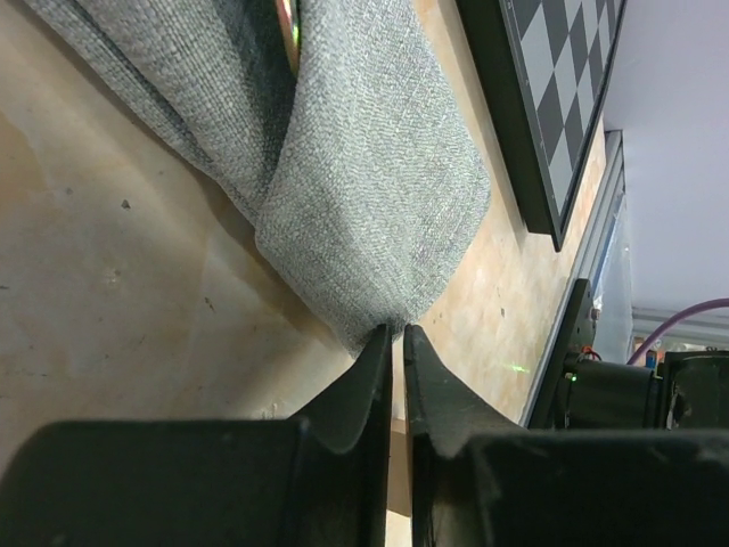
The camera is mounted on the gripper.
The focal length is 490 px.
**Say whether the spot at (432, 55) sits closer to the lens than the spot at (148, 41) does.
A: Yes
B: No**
B: No

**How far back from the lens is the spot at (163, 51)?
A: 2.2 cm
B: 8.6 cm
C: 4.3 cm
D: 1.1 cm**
B: 8.6 cm

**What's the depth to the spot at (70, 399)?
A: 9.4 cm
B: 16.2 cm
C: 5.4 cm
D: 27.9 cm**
A: 9.4 cm

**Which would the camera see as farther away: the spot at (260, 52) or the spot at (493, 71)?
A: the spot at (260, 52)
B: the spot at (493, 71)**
B: the spot at (493, 71)

